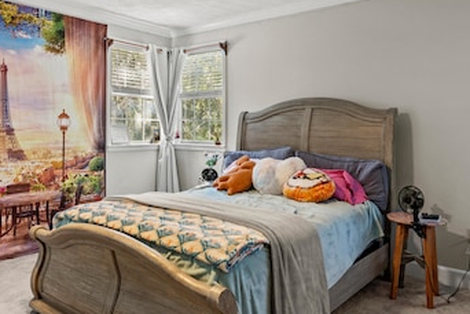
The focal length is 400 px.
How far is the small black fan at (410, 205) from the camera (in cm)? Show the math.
Edge pixels: (414, 185), (414, 224)
True span ≈ 28.6 cm
Span in pixels = 224 - 185 = 39 px
Distance from the camera = focal length · true span / span in pixels = 400 · 28.6 / 39 = 293.3 cm
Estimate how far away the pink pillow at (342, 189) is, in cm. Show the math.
Edge pixels: (322, 170), (367, 200)
True span ≈ 43.7 cm
Span in pixels = √((367 - 322)² + (200 - 170)²) = 54 px
Distance from the camera = focal length · true span / span in pixels = 400 · 43.7 / 54 = 323.7 cm
